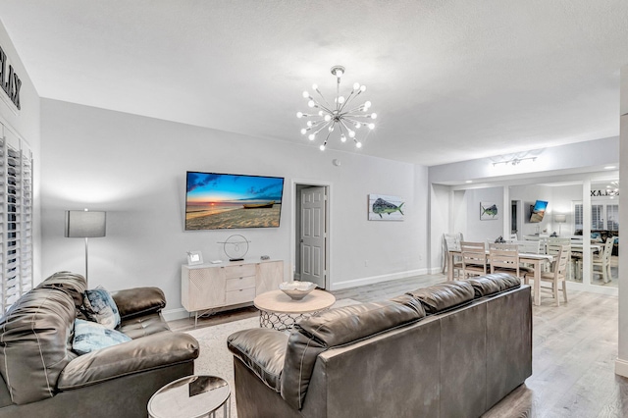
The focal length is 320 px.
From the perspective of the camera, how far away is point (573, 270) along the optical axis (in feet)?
19.5

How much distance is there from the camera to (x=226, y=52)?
2404 millimetres

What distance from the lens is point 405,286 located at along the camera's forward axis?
243 inches

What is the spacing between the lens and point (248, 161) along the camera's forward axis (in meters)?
4.85

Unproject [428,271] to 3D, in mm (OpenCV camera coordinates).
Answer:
(2692, 1467, 7441)

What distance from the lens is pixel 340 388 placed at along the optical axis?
4.35 feet

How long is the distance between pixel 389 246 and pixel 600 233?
3.78m

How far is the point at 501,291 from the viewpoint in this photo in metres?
2.29

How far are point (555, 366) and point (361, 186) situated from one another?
4043mm

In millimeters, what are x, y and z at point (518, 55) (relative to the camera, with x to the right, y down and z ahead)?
(1565, -1175, 2418)

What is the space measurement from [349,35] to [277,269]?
3.32m

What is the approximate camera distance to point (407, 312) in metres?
1.63

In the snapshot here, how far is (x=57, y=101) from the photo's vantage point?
3.47 meters

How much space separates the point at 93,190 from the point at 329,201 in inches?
140

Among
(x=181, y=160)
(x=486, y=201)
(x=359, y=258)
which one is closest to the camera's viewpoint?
(x=181, y=160)

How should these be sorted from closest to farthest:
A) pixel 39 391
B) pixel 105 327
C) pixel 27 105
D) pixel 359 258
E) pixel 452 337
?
pixel 39 391 < pixel 452 337 < pixel 105 327 < pixel 27 105 < pixel 359 258

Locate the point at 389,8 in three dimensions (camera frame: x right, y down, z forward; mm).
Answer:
(444, -1187, 1869)

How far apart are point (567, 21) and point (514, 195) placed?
5.93m

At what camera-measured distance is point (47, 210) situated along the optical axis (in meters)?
3.43

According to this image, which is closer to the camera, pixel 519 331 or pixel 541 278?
pixel 519 331

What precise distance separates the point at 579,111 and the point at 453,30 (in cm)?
265

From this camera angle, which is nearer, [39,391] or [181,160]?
[39,391]

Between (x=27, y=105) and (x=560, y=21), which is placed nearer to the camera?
(x=560, y=21)
